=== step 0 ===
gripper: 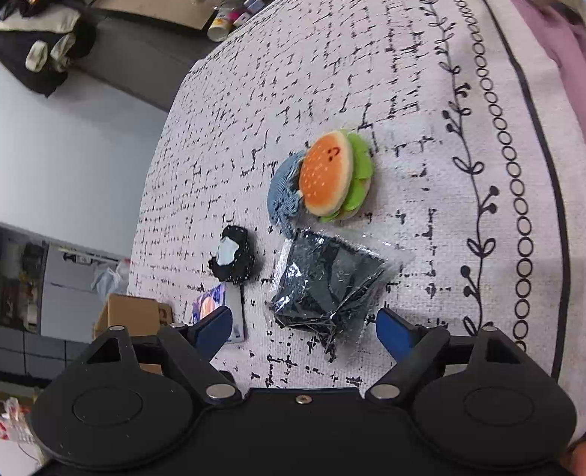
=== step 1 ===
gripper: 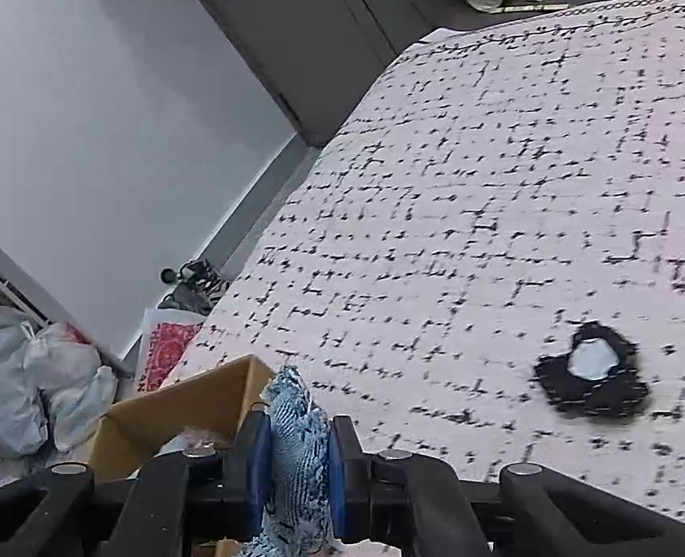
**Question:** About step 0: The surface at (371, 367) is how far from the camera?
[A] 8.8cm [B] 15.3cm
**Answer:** B

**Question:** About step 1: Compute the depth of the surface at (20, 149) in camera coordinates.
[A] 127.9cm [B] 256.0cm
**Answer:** A

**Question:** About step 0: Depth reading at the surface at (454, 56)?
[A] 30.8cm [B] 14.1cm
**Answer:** B

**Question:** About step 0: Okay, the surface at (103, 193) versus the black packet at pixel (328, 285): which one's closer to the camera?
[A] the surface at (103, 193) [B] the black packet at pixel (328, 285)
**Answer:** B

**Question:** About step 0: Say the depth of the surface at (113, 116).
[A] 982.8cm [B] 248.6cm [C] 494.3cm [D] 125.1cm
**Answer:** D

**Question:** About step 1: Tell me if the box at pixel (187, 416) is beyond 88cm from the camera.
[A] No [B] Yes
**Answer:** A

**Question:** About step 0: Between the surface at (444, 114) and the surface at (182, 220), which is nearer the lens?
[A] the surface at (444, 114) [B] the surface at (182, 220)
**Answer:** A

